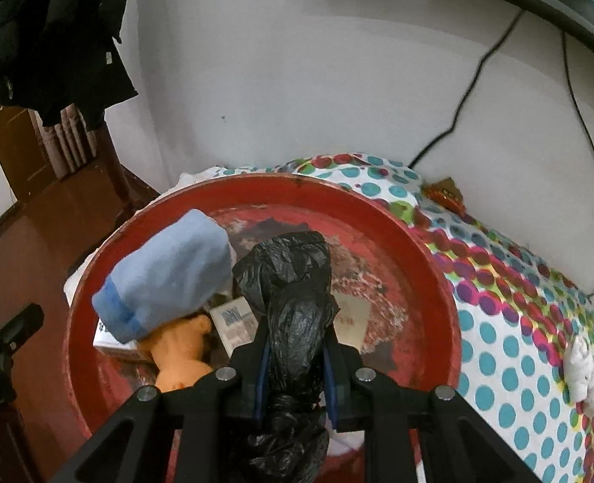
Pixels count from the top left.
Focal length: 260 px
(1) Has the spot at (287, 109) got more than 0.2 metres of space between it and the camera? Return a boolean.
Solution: true
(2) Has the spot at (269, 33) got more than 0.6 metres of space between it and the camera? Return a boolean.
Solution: false
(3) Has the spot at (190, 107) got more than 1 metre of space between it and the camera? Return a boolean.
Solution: false
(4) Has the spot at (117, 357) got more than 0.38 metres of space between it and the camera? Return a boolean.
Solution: false
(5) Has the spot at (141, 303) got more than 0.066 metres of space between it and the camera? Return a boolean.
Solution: true
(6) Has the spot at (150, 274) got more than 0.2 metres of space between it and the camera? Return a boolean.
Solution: false
